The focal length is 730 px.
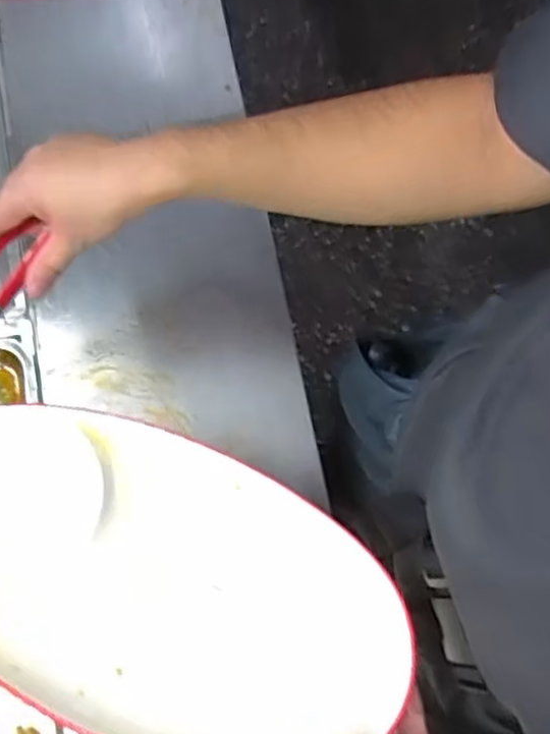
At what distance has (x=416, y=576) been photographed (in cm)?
46.3

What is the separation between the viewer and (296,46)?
1.576 m

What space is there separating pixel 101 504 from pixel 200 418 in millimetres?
228

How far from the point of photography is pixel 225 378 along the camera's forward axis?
69.8 centimetres

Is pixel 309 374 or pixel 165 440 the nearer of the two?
pixel 165 440

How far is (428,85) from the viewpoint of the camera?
0.462 meters

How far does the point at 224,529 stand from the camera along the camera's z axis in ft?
1.512

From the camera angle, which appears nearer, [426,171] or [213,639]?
[213,639]

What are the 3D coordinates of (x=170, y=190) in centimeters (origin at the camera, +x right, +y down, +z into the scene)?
(-7.0, -11.6, 47.3)

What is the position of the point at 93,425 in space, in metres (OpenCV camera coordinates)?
(-0.125, 0.040, 0.485)

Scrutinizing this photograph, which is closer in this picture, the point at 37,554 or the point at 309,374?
the point at 37,554

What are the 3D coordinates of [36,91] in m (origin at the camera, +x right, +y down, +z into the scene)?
(-0.253, -0.290, 0.739)

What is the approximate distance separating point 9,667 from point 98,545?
0.085m

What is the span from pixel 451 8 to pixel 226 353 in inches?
51.68

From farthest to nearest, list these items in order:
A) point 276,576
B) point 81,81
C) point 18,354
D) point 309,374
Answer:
point 309,374 → point 81,81 → point 18,354 → point 276,576

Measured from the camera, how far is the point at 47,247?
0.500 m

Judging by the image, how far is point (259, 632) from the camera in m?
0.429

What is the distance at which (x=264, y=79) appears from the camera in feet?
5.171

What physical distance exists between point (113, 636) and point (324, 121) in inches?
13.43

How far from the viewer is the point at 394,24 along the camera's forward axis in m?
1.624

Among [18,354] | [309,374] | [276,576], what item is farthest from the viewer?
[309,374]

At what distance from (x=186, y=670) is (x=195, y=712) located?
0.075 ft

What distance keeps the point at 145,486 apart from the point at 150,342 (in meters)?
0.242
